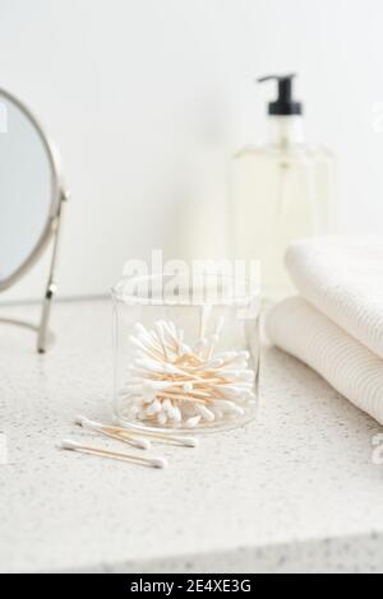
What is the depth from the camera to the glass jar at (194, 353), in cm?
100.9
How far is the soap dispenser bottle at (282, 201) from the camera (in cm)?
133.9
